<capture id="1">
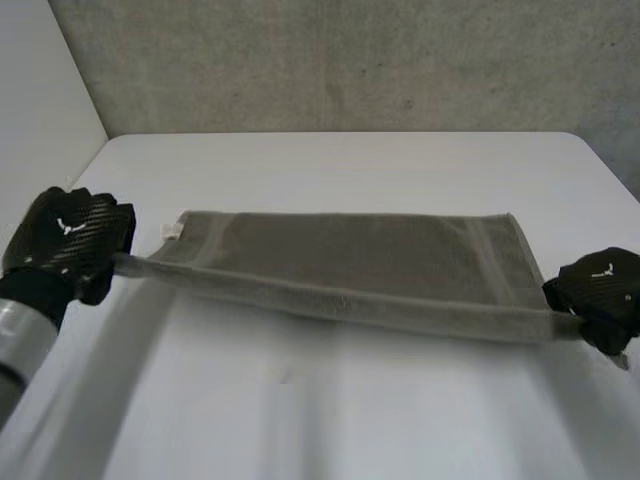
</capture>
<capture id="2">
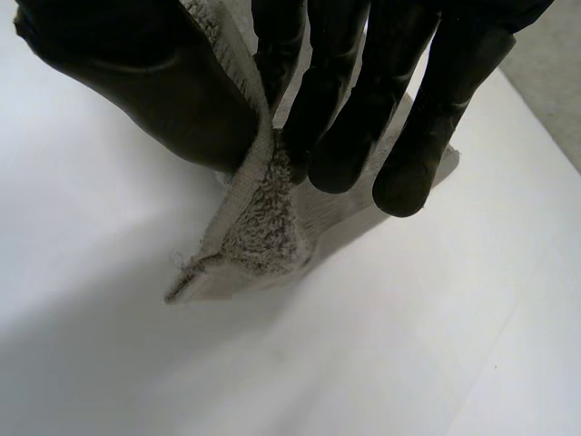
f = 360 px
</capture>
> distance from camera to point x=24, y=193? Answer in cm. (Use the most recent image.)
about 21.0 centimetres
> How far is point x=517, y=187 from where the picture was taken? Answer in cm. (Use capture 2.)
about 47.1 centimetres
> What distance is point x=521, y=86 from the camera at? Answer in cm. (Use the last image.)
about 61.8 centimetres
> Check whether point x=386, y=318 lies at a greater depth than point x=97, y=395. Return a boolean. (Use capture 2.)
true
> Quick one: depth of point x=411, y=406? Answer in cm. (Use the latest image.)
about 26.6 centimetres
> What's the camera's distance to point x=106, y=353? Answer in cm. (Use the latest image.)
about 19.8 centimetres
